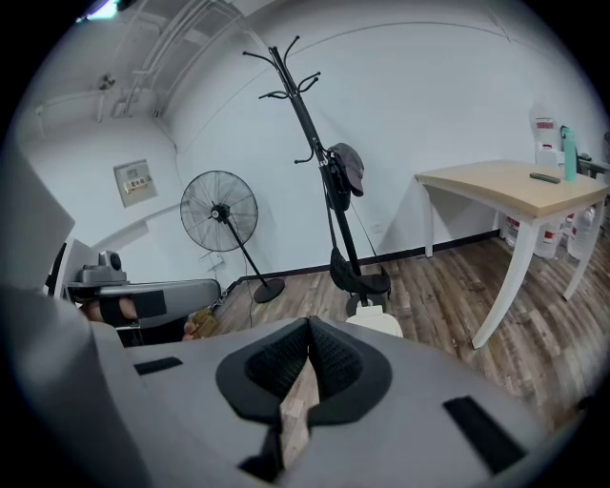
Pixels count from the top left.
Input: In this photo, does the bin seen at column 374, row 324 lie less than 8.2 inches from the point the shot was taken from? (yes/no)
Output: No
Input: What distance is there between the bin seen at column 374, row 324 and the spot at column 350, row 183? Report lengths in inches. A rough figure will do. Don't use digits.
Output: Twenty-five inches
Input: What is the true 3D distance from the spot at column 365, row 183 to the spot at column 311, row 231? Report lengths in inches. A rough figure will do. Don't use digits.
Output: Twenty-seven inches
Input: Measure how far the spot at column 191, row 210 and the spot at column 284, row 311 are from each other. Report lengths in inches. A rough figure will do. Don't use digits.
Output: Fifty-two inches
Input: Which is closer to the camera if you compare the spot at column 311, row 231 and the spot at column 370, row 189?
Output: The spot at column 370, row 189
